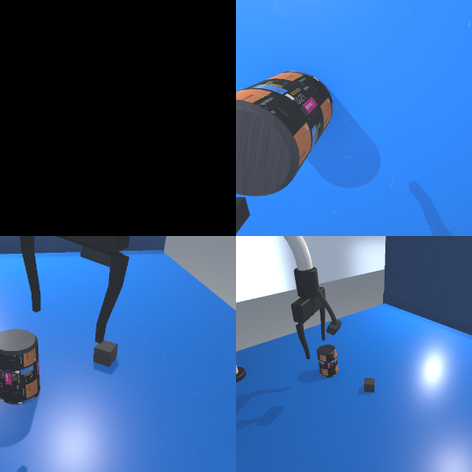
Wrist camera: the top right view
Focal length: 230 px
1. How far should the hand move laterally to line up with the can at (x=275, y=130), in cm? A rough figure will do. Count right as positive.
-7
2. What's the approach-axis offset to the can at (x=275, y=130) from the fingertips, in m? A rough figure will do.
0.06
